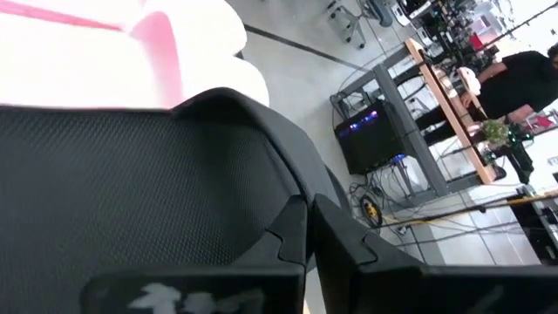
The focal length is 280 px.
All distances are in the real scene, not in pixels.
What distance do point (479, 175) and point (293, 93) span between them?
1510mm

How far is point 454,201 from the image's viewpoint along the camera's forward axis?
2.317 m

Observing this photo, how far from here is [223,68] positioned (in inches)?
9.57

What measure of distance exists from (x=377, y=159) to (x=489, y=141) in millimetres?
821

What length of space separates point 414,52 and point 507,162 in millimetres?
1137

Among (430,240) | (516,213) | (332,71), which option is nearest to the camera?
(516,213)

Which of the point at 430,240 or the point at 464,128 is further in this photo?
the point at 430,240

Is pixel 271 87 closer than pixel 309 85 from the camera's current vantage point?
Yes

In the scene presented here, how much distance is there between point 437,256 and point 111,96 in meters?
2.883

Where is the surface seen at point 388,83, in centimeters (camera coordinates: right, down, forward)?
(90.6, -62.8, 234.5)

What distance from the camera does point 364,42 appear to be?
409.6 cm

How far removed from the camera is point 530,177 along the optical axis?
2104mm

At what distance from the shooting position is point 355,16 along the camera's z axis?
12.387 feet

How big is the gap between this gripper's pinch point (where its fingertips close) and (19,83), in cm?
15.6

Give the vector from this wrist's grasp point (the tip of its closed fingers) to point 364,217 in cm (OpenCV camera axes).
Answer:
(66.0, 44.9, 211.4)

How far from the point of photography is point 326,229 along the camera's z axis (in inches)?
3.09

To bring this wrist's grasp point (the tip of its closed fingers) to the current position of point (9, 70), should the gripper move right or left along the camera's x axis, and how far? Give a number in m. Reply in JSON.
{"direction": "left", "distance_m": 0.147}

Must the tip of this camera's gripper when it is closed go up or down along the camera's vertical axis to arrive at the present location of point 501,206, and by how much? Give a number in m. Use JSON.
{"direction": "down", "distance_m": 0.331}

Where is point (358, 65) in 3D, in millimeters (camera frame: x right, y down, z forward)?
(1012, -1190, 3612)

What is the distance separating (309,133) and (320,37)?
1527 mm

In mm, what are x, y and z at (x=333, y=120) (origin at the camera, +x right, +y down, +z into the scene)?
(489, -345, 2583)

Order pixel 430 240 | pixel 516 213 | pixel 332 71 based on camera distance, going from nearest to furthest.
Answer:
pixel 516 213
pixel 430 240
pixel 332 71

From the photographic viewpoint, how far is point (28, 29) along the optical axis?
15.6 cm

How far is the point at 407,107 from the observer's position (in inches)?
87.34

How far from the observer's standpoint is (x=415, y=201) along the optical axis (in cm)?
238.2

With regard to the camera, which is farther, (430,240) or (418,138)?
(430,240)
